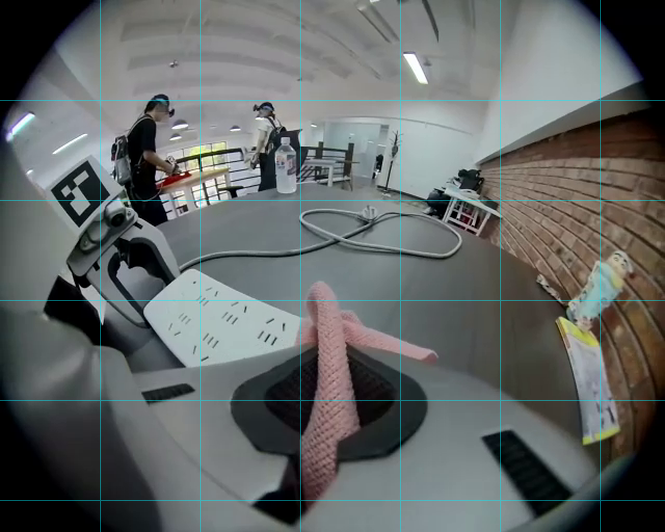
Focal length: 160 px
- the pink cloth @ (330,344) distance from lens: 8.5 centimeters
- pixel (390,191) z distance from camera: 468.2 centimeters
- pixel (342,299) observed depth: 18.9 centimeters
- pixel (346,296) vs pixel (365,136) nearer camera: pixel (346,296)
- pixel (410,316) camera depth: 17.4 centimeters
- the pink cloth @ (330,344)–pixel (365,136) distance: 599.9 centimeters
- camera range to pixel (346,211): 41.9 centimeters
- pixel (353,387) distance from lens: 7.0 centimeters
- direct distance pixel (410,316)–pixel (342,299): 8.8 centimeters
